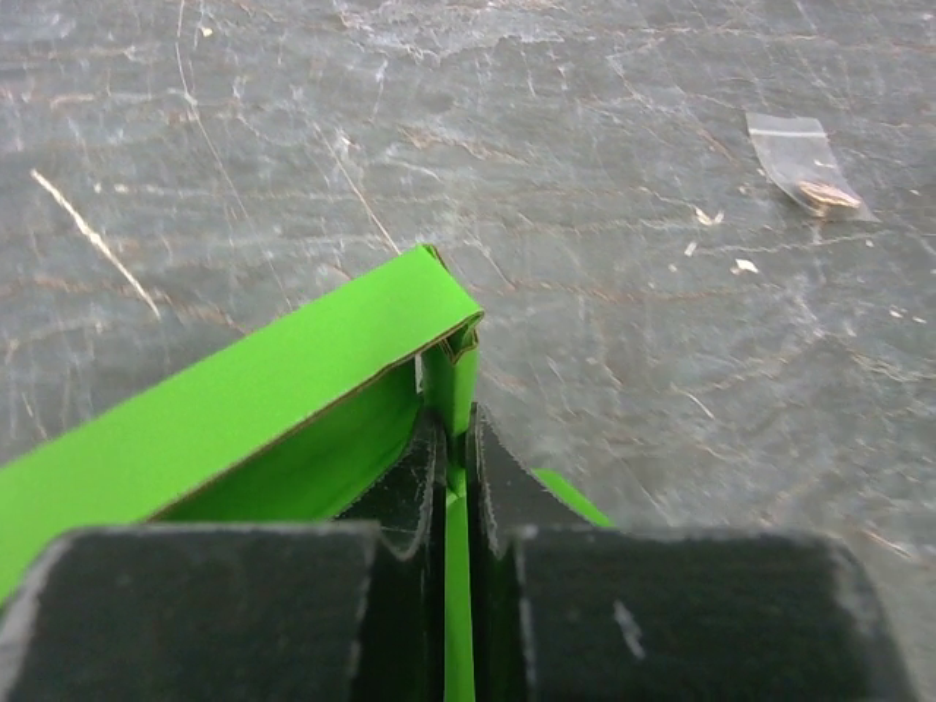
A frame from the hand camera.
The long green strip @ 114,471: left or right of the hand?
Left

